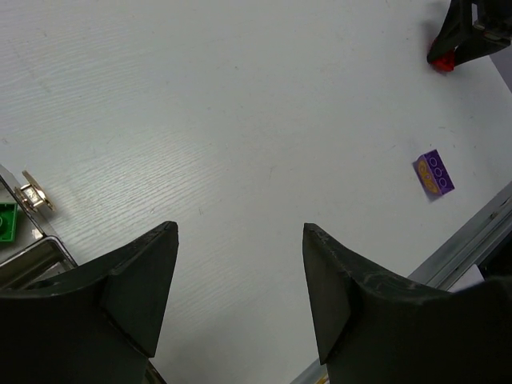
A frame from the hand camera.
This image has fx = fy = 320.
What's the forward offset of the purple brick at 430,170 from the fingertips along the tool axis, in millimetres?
About 224 millimetres along the axis.
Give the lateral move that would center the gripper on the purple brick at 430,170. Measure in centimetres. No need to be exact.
Something like 26 centimetres right.
